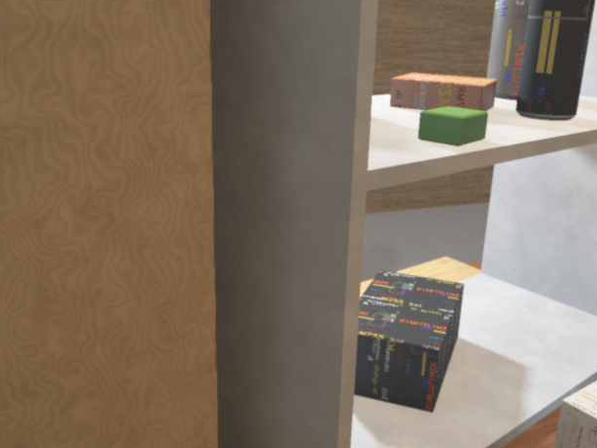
Which one's nearer, point <460, 351> or the box @ <407, 338>? Answer in a sentence. Answer: Out of point <460, 351> and the box @ <407, 338>, closest to the camera is the box @ <407, 338>.
With point <96, 231> as zero, what's the depth of point <490, 297>? Answer in a sentence. Answer: The depth of point <490, 297> minus the depth of point <96, 231> comes out to 19.5 inches.
Looking at this photo, what's the depth of point <411, 402>? Answer in a sentence. Answer: From the look of it, point <411, 402> is 23.4 inches from the camera.
Point <339, 106> and point <218, 7>: which one is nearer to the camera? Answer in a sentence. Answer: In this photo, of point <339, 106> and point <218, 7>, the one closer to the camera is point <339, 106>.
Distance, the box @ <407, 338> to point <339, 106>? Answer in a sentence. Answer: The direct distance between the box @ <407, 338> and point <339, 106> works out to 11.9 inches.
How far is point <206, 397> located from point <96, 231>? Answer in a sentence. Answer: In the real scene, point <206, 397> and point <96, 231> are separated by 5.2 inches, point to point.
Estimate the camera's range to point <206, 397>. Answer in a sentence. Answer: The estimated depth of point <206, 397> from the camera is 16.0 inches.
